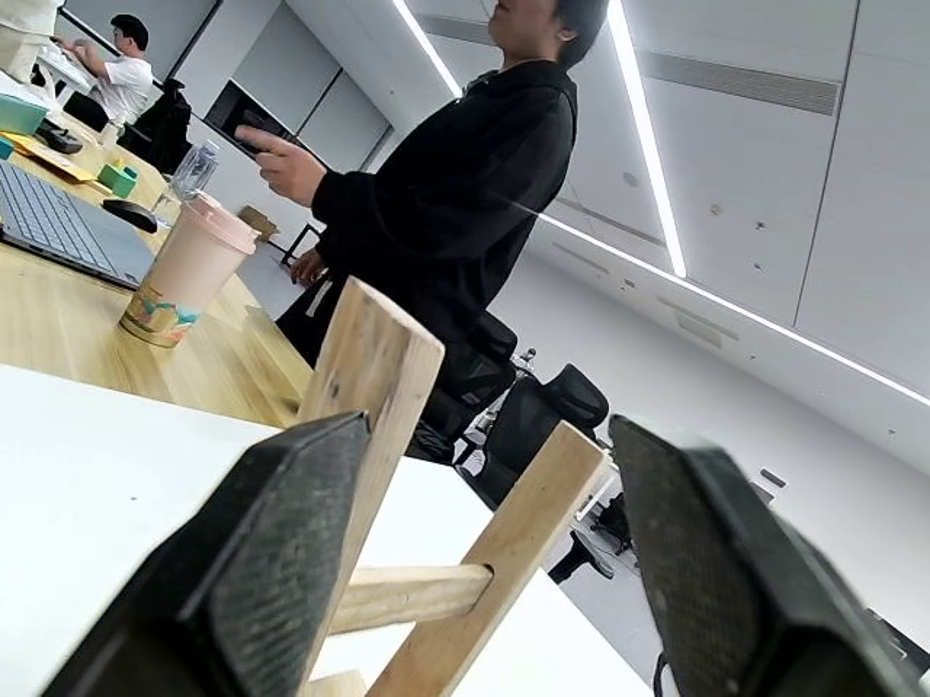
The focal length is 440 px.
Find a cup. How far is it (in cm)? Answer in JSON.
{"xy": [180, 276], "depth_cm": 54.1}
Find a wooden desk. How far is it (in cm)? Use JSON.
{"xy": [86, 311], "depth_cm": 51.6}
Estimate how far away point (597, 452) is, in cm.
24.9
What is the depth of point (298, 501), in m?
0.07
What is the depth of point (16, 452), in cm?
28.7
